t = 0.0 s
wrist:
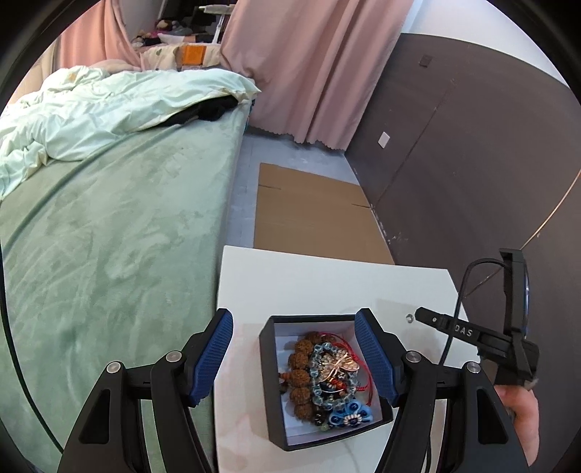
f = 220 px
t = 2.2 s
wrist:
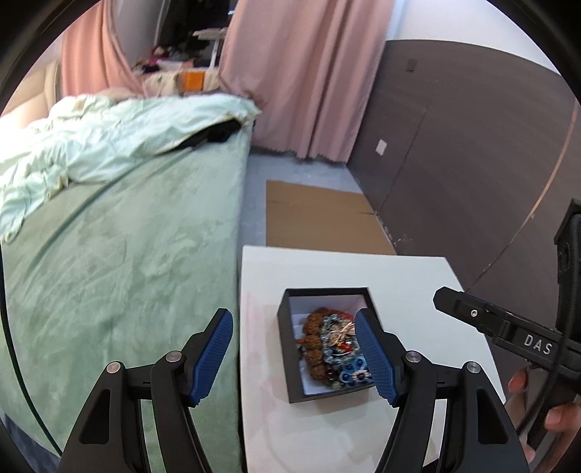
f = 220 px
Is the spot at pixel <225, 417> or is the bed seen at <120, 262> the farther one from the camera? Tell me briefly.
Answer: the bed seen at <120, 262>
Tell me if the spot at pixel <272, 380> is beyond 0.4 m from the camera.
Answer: no
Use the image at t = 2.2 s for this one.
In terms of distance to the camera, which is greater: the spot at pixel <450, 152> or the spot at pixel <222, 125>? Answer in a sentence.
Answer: My answer is the spot at pixel <450, 152>.
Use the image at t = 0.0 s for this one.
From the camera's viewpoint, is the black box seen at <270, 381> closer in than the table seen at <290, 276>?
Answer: yes
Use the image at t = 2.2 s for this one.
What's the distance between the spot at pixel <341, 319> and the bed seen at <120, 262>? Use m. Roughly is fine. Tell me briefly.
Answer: About 0.33 m, straight-line.
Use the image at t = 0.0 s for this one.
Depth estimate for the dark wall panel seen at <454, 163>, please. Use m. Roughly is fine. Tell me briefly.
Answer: About 0.71 m from the camera.
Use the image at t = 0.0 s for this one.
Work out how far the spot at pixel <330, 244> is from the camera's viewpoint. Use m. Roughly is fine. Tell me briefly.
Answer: Looks like 1.00 m.
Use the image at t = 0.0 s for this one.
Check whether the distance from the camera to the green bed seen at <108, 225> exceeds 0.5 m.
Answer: no
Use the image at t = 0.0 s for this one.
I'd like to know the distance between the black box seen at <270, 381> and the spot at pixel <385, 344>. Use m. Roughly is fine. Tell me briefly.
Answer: Around 0.13 m.
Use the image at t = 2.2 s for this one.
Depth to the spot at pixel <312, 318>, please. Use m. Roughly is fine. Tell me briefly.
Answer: 0.26 m.
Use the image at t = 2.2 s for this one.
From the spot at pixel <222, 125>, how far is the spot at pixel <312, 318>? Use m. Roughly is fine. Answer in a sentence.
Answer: The distance is about 0.66 m.
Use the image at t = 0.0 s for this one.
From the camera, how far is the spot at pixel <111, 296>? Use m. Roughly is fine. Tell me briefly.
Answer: Close to 0.19 m.
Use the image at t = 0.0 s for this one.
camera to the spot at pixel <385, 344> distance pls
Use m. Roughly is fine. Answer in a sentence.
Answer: I'd estimate 0.08 m.
